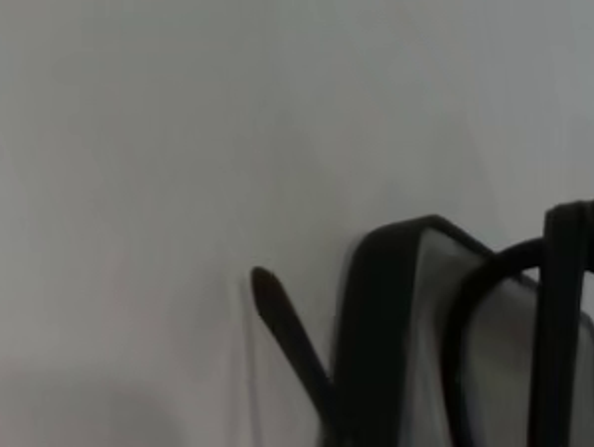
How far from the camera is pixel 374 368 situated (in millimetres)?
194

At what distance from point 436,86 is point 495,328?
49 mm

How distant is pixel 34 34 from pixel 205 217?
39 mm

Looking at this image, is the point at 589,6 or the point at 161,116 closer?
the point at 161,116

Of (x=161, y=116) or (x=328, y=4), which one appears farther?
(x=328, y=4)

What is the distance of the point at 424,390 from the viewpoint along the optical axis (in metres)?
0.20

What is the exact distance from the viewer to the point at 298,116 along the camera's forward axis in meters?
0.20

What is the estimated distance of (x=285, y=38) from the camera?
0.20m

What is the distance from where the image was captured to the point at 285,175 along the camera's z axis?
196 mm

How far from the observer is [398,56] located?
225mm

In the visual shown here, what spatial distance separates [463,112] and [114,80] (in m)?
0.09

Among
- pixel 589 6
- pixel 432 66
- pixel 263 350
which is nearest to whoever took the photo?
pixel 263 350

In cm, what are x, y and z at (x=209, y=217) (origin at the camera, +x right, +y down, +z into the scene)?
(-1.3, -0.1, 18.2)

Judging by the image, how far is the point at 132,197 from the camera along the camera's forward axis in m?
0.17

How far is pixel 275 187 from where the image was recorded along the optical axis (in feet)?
0.64

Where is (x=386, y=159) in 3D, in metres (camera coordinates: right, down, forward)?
(0.016, -0.011, 0.218)

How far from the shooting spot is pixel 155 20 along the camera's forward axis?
17.8 centimetres

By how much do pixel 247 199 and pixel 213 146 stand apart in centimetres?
1.1

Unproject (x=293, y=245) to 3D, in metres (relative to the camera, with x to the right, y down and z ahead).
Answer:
(-0.001, 0.004, 0.196)

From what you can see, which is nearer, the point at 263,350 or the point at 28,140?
the point at 28,140

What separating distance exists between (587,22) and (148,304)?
0.15 m

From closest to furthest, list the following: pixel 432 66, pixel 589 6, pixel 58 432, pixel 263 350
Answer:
pixel 58 432
pixel 263 350
pixel 432 66
pixel 589 6

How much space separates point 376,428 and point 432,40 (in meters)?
0.08
